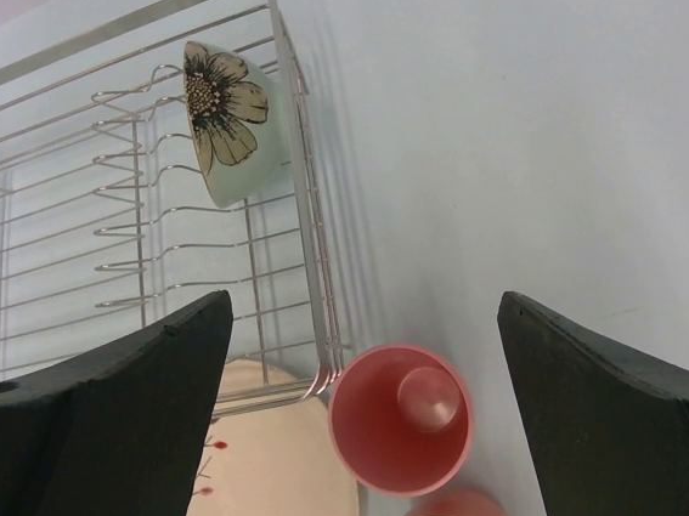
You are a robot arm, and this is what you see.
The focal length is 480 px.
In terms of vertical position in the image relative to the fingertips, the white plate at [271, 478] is further down.
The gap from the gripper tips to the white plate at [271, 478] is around 10.8 inches.
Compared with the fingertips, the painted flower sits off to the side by 3.5 inches left.
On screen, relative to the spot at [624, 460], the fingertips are higher.
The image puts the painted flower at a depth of 11.9 inches.
